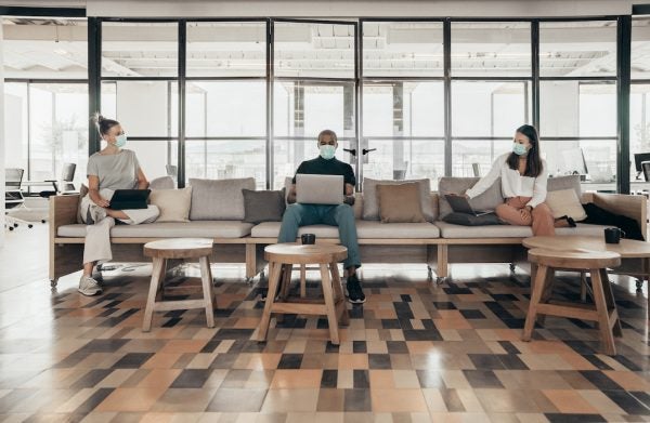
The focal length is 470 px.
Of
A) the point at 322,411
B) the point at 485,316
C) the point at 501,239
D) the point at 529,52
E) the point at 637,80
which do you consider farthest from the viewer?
the point at 637,80

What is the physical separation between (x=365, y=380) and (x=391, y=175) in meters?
4.88

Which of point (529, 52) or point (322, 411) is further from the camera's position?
point (529, 52)

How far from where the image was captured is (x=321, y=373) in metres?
2.08

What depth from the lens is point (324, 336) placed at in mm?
2609

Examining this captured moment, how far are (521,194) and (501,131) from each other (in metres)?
2.68

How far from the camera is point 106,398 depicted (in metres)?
1.82

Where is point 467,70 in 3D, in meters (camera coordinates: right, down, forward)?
(3.00, -2.96, 9.83)

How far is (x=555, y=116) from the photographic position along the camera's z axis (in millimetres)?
6148

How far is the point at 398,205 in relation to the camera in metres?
4.28

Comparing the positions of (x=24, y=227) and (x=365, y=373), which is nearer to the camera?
(x=365, y=373)

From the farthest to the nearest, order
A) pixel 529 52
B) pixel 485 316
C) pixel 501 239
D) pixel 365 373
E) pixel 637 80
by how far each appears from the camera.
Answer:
pixel 637 80, pixel 529 52, pixel 501 239, pixel 485 316, pixel 365 373

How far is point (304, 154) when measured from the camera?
19.9 feet

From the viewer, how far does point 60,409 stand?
174 centimetres

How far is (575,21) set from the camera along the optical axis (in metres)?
5.76

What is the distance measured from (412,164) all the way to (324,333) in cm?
462

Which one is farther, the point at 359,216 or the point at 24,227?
the point at 24,227

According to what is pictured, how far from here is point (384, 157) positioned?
664cm

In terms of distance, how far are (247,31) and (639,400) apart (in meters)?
5.83

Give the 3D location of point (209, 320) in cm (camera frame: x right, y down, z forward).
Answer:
(-69, 66, 280)

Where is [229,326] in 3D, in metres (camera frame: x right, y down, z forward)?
(-0.58, 0.70, 2.84)

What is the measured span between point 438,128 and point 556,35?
7.21 feet

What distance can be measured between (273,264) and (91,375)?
3.36ft
